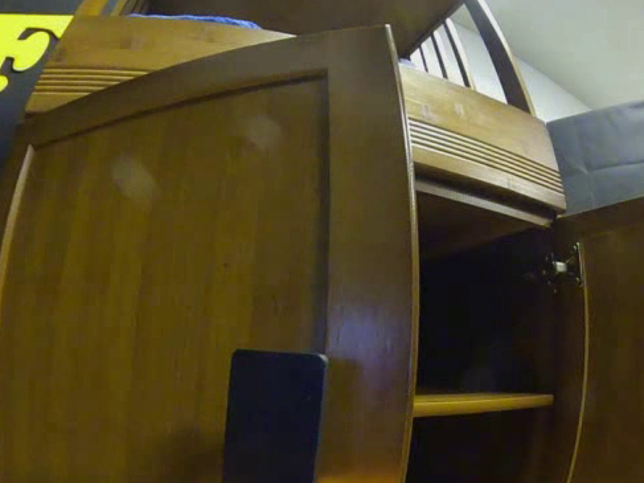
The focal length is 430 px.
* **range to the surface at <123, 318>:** 0.179 meters
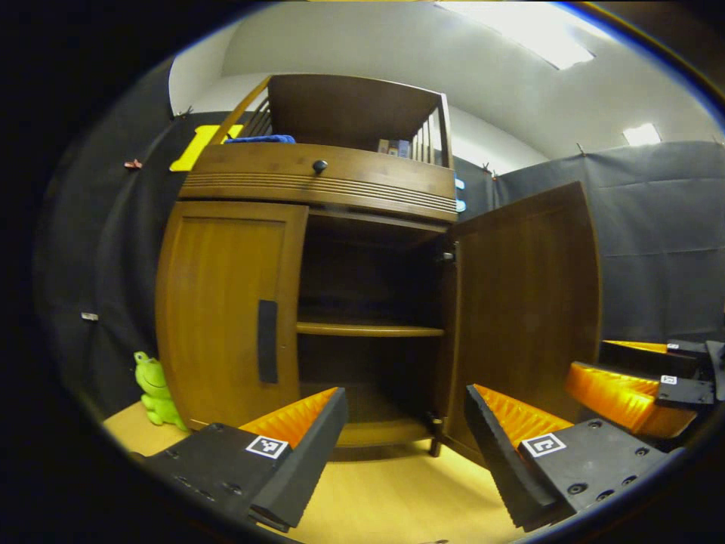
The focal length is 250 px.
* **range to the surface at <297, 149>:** 0.412 meters
